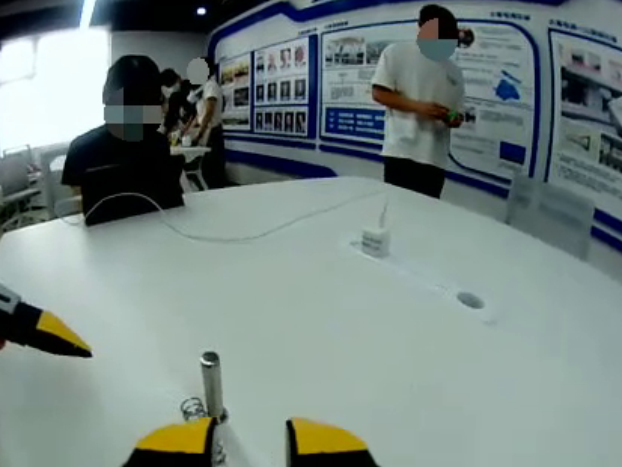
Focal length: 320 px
Report the depth value at point x=231, y=86.
=> ~404 cm
Report the depth value at point x=467, y=282.
=> ~43 cm
Report the depth value at point x=223, y=282.
=> ~37 cm
Report the depth value at point x=344, y=140.
=> ~278 cm
Report the depth value at point x=5, y=288.
=> ~15 cm
Report the depth value at point x=496, y=118.
=> ~172 cm
